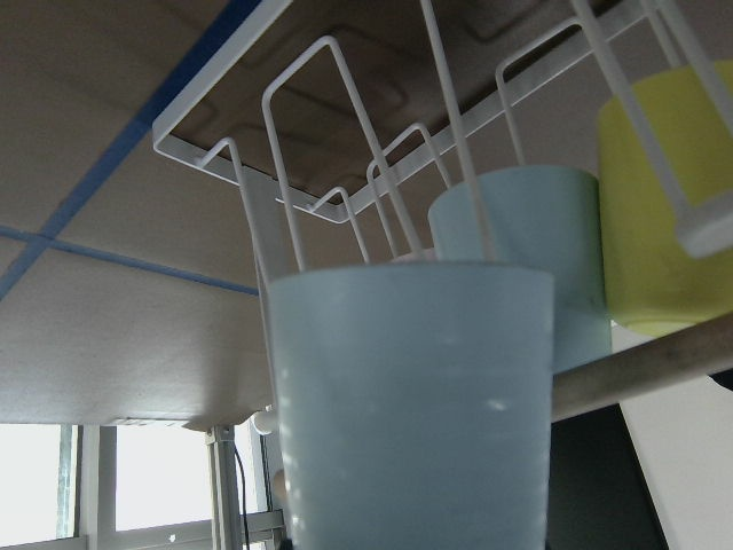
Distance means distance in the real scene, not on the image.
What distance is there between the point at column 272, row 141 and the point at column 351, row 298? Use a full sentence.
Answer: The 3D distance between the point at column 272, row 141 and the point at column 351, row 298 comes to 0.150 m.
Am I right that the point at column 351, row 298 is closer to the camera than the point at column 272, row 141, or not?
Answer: Yes
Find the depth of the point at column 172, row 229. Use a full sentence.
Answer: The z-distance from the camera to the point at column 172, row 229 is 0.338 m.
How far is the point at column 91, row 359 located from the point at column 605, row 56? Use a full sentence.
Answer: The point at column 91, row 359 and the point at column 605, row 56 are 0.501 m apart.
